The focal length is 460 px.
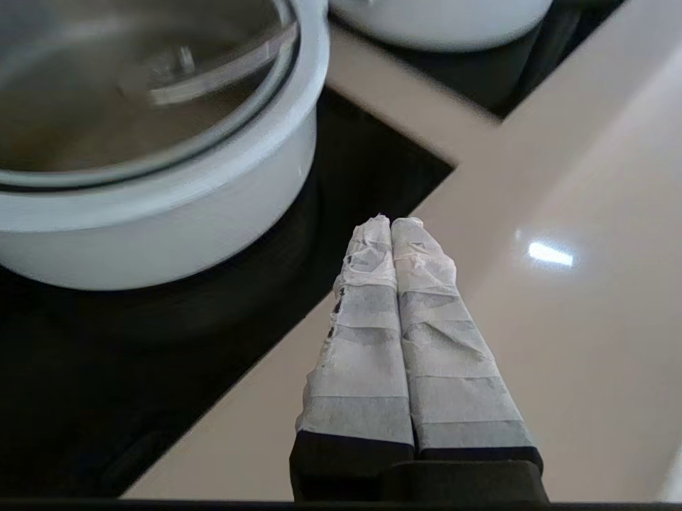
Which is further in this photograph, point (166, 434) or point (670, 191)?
point (670, 191)

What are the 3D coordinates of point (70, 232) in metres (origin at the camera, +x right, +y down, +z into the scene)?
(-0.165, -0.014, 0.284)

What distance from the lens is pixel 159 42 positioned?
47.5 centimetres

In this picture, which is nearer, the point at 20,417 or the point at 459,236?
the point at 20,417

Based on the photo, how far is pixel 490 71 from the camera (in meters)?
0.558

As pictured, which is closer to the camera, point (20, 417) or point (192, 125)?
point (20, 417)

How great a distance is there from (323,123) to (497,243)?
22.2 cm

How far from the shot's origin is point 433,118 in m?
0.514

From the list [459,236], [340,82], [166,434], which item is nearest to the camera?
[166,434]

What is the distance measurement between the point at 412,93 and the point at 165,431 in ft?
1.401

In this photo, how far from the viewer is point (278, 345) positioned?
36.4cm

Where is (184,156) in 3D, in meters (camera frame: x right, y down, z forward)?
(-0.100, -0.063, 0.298)

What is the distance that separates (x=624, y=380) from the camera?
0.360 metres

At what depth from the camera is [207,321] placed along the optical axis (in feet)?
1.222

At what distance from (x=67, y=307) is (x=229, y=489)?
194 mm

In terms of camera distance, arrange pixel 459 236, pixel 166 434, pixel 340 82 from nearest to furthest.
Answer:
pixel 166 434
pixel 459 236
pixel 340 82

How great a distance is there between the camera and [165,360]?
35.3 cm

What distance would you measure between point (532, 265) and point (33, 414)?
1.364 ft

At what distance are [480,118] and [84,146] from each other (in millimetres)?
419

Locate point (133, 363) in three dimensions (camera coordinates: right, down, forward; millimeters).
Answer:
(-156, 82, 349)

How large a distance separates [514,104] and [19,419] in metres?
0.555

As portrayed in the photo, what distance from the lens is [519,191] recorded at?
46.6cm

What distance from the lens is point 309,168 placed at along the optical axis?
436 millimetres
